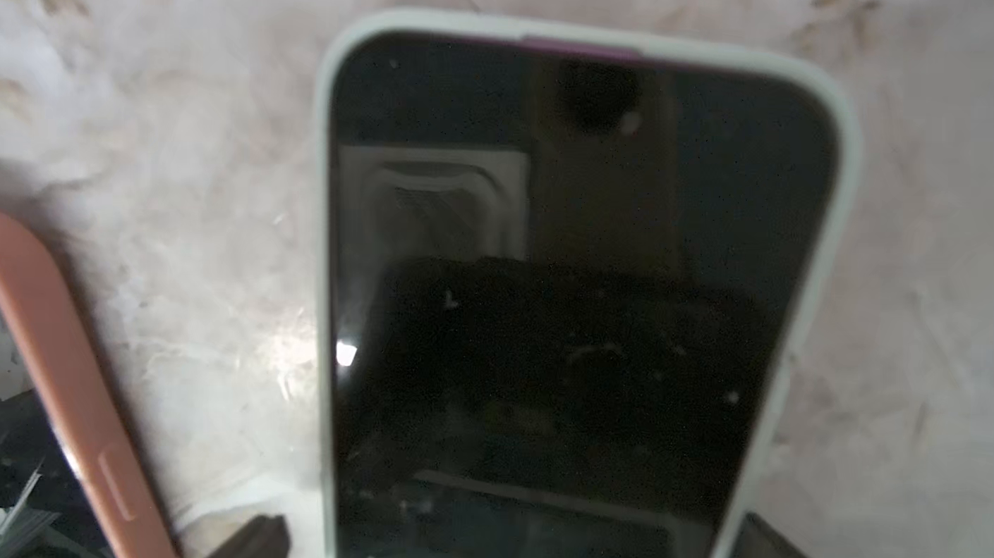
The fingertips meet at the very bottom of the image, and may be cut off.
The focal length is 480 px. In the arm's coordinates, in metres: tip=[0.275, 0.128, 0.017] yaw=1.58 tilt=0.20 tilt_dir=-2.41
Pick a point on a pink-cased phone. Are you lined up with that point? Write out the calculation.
Pink-cased phone: pixel (4, 251)
Where the gripper would land: (512, 538)
Error right in the picture ≈ -0.088 m
Error up in the picture ≈ 0.055 m
Picture right, in the arm's axes = (cos(yaw), sin(yaw)) = (cos(1.58), sin(1.58)) = (-0.009, 1.000)
Picture up, in the arm's axes = (-sin(yaw), cos(yaw)) = (-1.000, -0.009)
Move = error right * picture right + error up * picture up = -0.088 * (-0.009, 1.000) + 0.055 * (-1.000, -0.009) = (-0.054, -0.088) m
Target = tip + move = (0.275, 0.128) + (-0.054, -0.088) = (0.221, 0.040) m
Length of the move = sqrt((-0.054)^2 + (-0.088)^2) = 0.103 m
Lined up (within 0.02 m)? 0.103 >= 0.02, so no
